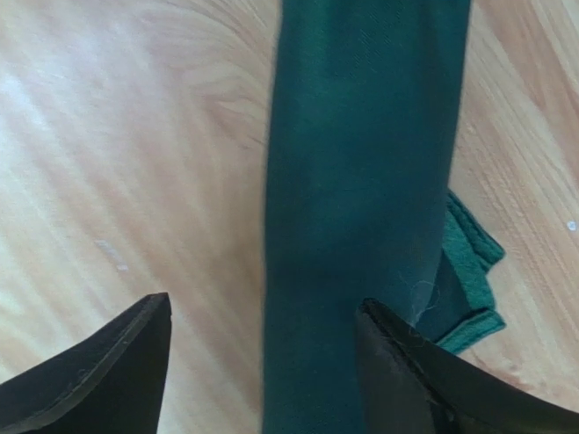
- the spot at pixel (x=331, y=397)–the napkin at (x=359, y=128) distance (cm): 8.4
- the spot at pixel (x=319, y=300) distance from lens (cm): 17.8
- depth to the napkin at (x=359, y=128) (cm): 17.5
- the spot at pixel (x=227, y=95) ↔ the spot at pixel (x=184, y=137) distance (cm): 1.9
- the spot at pixel (x=550, y=176) z distance from camera (cm): 19.4
- depth of the spot at pixel (x=184, y=137) (cm): 17.7
- camera-to-spot at pixel (x=331, y=397) distance (cm): 17.7
